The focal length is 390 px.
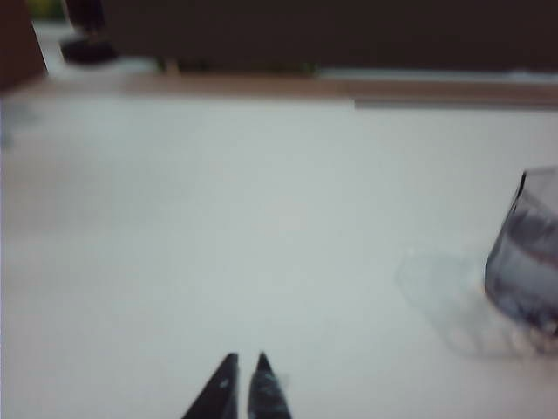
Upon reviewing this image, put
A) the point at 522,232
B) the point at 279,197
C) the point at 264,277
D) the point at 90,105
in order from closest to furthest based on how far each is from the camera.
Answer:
the point at 522,232 < the point at 264,277 < the point at 279,197 < the point at 90,105

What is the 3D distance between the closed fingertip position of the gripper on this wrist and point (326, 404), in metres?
0.201

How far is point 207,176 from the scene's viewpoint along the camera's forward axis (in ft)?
1.579

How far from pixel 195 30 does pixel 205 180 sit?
363 mm

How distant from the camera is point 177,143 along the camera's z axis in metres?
0.541

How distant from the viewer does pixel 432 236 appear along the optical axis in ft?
1.351

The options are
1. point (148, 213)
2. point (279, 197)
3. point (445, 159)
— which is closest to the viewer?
point (148, 213)

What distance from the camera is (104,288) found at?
13.35 inches

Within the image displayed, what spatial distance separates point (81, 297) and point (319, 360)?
0.203 metres

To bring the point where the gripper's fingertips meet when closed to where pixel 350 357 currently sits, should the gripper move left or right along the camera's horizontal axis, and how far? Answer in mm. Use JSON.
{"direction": "right", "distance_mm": 57}

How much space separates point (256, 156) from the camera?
52.5cm

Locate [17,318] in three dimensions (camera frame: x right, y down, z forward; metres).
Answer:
(-0.212, 0.085, 0.312)

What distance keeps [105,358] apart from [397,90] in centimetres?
64.4

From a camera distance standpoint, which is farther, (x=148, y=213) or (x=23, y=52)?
(x=23, y=52)

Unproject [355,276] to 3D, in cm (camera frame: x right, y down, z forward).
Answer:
(6.3, 6.0, 36.3)

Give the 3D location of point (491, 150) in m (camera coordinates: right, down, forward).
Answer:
(0.291, -0.085, 0.565)

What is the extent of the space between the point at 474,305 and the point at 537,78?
68.7cm

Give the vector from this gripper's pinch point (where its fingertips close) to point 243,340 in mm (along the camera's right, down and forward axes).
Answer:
(-24, 62, 211)

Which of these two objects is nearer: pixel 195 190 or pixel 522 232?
pixel 522 232

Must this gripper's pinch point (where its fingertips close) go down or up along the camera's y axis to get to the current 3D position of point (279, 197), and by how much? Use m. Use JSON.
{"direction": "up", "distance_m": 0.053}

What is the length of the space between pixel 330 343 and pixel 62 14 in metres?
1.058

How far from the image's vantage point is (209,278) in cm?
35.3

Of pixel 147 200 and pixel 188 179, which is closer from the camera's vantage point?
pixel 147 200

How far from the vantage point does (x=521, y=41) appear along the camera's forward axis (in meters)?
0.741

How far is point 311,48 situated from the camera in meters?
0.729

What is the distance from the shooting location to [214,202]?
44.2cm

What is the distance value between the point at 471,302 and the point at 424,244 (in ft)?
0.246
